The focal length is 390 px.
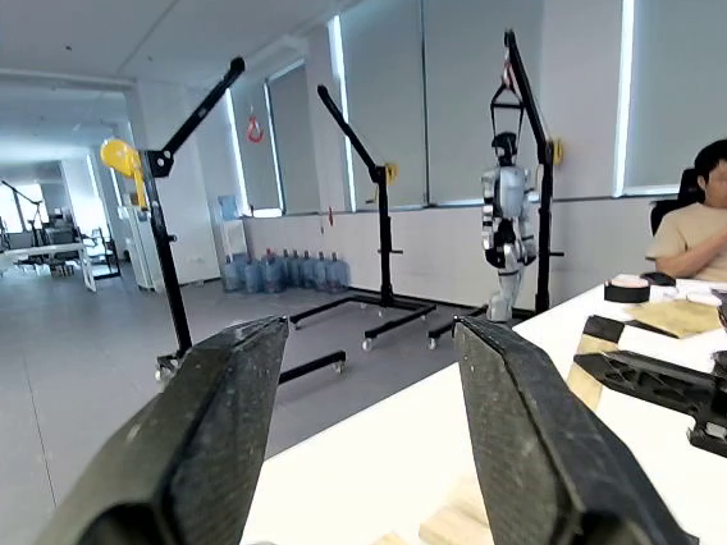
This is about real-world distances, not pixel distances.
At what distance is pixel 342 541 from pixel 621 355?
0.307 m

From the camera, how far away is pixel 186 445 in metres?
0.054

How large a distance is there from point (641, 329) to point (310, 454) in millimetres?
723

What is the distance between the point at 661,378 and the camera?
23.2 centimetres

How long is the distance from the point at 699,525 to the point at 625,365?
24.6 cm

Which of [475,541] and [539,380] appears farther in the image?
[475,541]

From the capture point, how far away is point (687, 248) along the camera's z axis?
1.232 m

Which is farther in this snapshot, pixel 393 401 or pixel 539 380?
pixel 393 401

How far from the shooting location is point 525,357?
0.071 m

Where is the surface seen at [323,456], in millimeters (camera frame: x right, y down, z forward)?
(-53, 241, 497)

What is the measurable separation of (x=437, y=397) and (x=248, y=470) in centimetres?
58.0

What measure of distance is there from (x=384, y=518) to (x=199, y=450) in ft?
1.329

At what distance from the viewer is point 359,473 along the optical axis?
18.04 inches

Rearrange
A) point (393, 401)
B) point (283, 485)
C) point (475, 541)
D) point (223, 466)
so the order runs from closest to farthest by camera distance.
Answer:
point (223, 466) → point (475, 541) → point (283, 485) → point (393, 401)

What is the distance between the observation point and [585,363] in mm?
258

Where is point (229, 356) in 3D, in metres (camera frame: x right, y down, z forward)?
(-0.025, 0.016, 0.072)

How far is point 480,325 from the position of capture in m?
0.088

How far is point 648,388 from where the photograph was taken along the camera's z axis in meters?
0.234

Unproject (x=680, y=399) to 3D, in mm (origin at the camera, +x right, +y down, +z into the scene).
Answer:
(191, 77, 223)

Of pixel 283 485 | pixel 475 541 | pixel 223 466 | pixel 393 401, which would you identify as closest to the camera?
pixel 223 466

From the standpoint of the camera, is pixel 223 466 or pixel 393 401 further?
pixel 393 401

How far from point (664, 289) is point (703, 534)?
86.2 centimetres

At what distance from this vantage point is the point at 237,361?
0.073 metres
